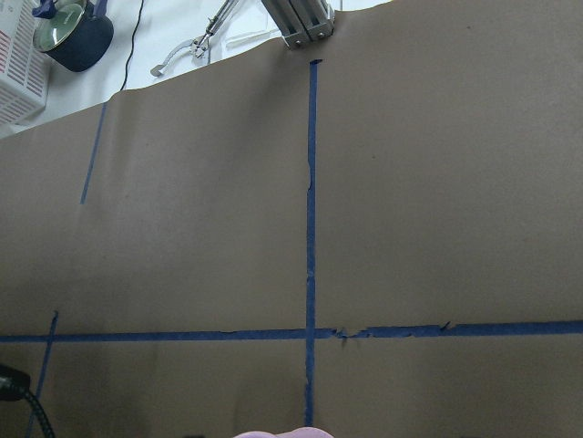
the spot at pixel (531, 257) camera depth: 35.6 cm.
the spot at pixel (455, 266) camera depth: 38.1 cm.
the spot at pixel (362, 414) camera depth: 37.3 cm.
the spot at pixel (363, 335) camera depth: 39.6 cm.
